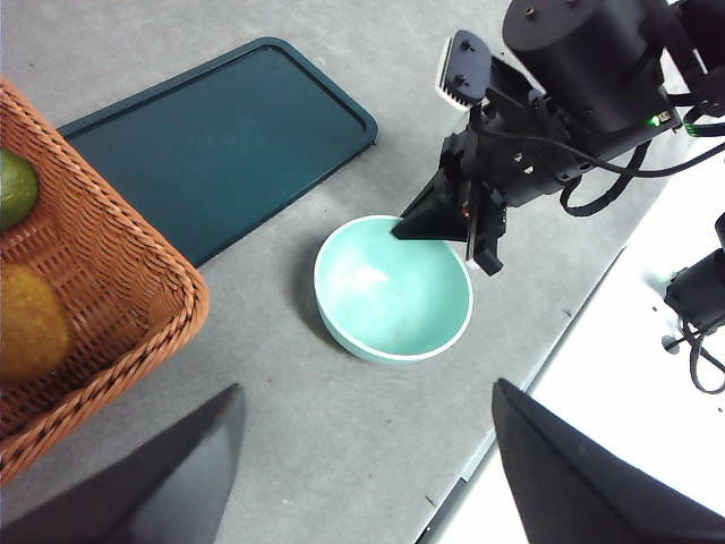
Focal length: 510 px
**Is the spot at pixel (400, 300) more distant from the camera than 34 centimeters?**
Yes

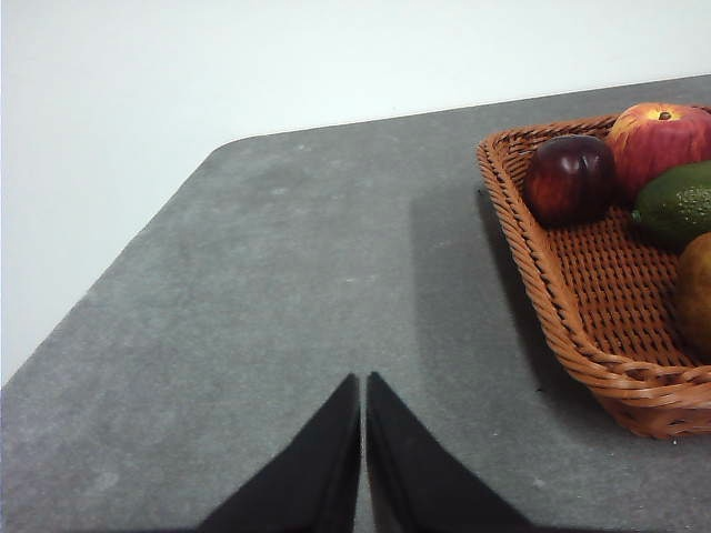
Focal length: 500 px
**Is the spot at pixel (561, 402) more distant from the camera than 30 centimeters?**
No

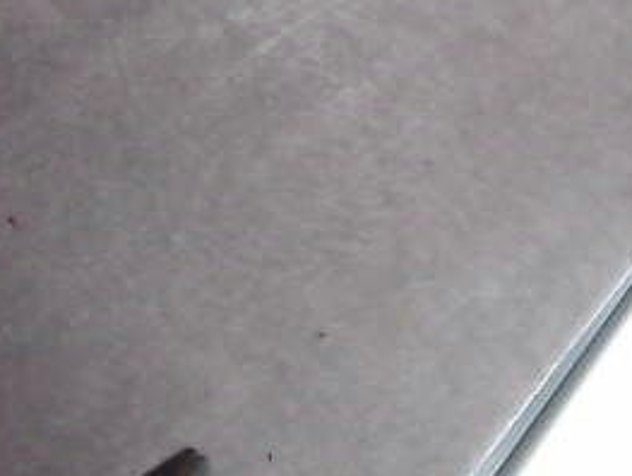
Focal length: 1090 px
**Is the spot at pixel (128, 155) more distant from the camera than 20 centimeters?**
Yes

